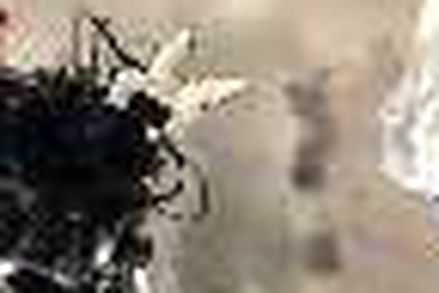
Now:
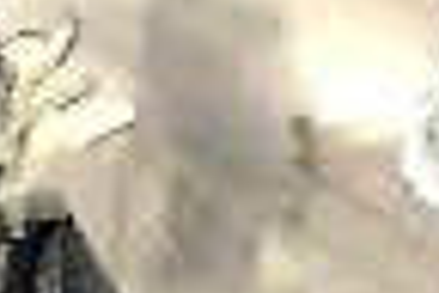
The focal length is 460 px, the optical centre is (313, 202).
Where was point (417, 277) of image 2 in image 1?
[379, 258]
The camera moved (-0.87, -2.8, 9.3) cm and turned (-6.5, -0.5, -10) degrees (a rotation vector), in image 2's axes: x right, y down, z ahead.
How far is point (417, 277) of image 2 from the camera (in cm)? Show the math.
In image 1: (379, 258)
Lens distortion: small
Corrected for the turn = (379, 258) rotated by (6.5, 0.5, 10) degrees = (376, 217)
Parallax in y = 217 - 277 = -60 px
Pixels from centre = 217 - 202 = 15 px
Depth = (focal length * move down - pixels from centre * move ahead) / parallax = (460 * (-2.8) - 15 * 9.3) / (-60) = (-1288 - 139.5) / (-60) = -1427.5 / (-60) = 23.8 cm
